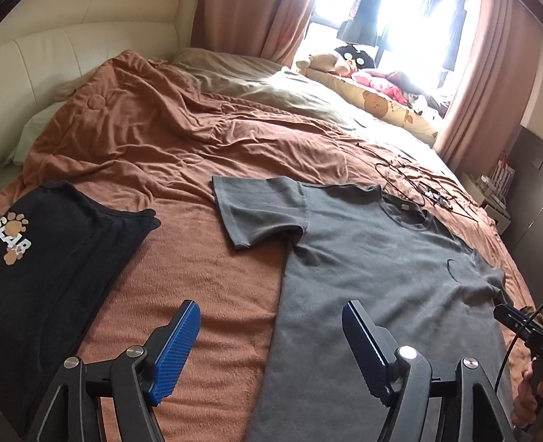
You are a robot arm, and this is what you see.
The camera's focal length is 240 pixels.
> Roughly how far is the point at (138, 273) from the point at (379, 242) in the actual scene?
0.429 meters.
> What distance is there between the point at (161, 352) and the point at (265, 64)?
1.438 meters.
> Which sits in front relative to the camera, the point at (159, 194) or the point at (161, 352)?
The point at (161, 352).
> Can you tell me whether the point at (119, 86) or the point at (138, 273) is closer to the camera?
The point at (138, 273).
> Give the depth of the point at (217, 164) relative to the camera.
0.542 meters.
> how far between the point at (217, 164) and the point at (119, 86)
0.381 meters.
